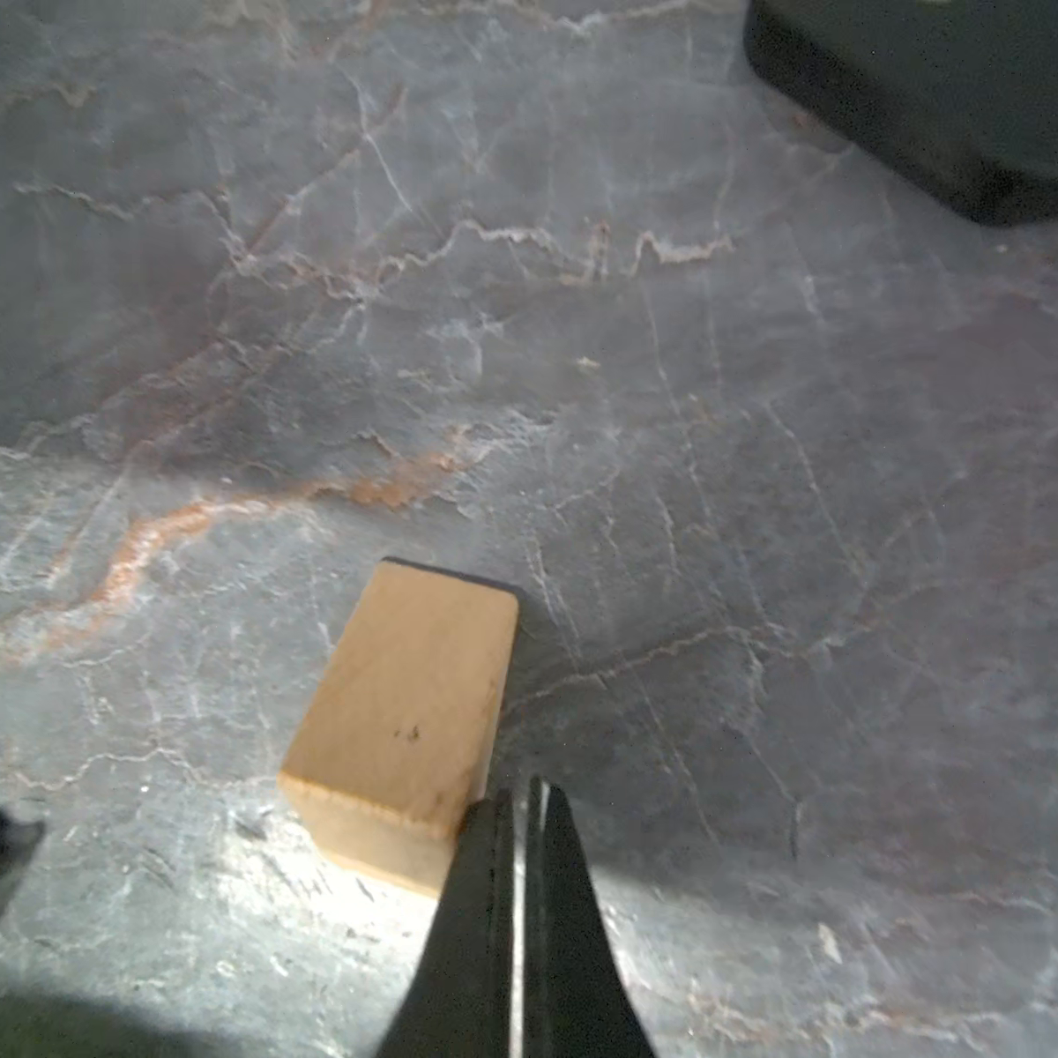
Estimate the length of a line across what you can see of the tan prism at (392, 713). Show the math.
Actual span ≈ 3.1 cm
Opposite edges: (320, 682), (491, 757)
Span in pixels = √((491 − 320)² + (757 − 682)²) = 187 px
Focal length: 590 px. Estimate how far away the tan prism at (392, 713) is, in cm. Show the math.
Distance from the camera = focal length × actual span ÷ span in pixels = 590 × 3.1 ÷ 187 = 9.8 cm
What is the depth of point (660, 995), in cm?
11.0
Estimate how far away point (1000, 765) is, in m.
0.101
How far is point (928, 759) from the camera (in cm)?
10.3
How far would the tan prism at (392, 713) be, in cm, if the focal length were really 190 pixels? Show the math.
Distance from the camera = focal length × actual span ÷ span in pixels = 190 × 3.1 ÷ 187 = 3.1 cm
